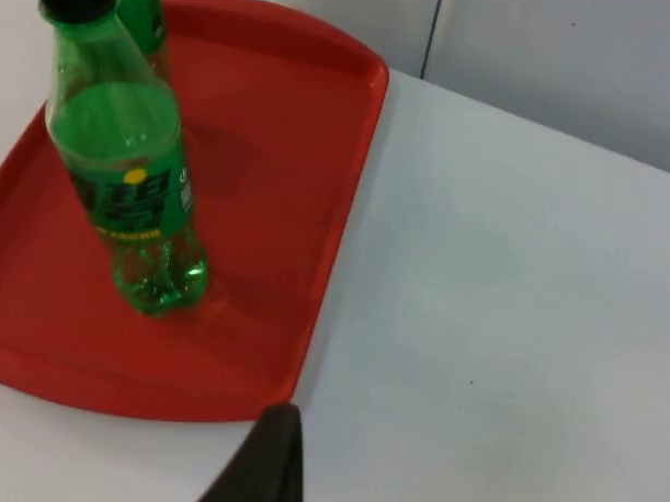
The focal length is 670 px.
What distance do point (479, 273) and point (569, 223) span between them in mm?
92

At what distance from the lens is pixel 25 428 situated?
41.1 centimetres

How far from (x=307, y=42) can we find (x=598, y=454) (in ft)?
1.300

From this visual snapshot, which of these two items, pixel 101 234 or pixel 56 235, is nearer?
pixel 101 234

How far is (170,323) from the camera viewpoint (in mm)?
451

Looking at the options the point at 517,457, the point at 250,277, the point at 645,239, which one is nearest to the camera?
the point at 517,457

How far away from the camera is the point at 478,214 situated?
0.525m

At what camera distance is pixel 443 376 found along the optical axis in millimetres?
446

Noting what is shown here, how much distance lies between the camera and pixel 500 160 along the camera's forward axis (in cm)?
55.8

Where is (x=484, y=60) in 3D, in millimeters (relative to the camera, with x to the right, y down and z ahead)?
(129, -165, 588)

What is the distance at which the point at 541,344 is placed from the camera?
0.465 m

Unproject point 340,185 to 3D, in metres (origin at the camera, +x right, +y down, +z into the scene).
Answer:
(0.004, -0.051, 0.525)

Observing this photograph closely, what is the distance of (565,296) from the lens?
489mm

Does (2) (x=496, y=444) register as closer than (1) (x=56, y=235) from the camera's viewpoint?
Yes

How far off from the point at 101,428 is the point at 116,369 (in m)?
0.037

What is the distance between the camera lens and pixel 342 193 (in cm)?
51.9

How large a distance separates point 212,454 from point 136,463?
45 mm

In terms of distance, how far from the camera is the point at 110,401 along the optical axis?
0.407 m

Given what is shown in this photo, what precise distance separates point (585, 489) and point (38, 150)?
45.5 centimetres

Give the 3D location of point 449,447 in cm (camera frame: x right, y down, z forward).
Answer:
(7.2, 12.4, 41.9)

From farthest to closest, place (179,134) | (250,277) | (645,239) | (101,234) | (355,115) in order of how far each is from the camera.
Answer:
(355,115) > (645,239) > (250,277) > (101,234) > (179,134)

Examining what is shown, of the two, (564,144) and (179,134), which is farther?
(564,144)

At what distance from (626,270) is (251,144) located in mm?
306
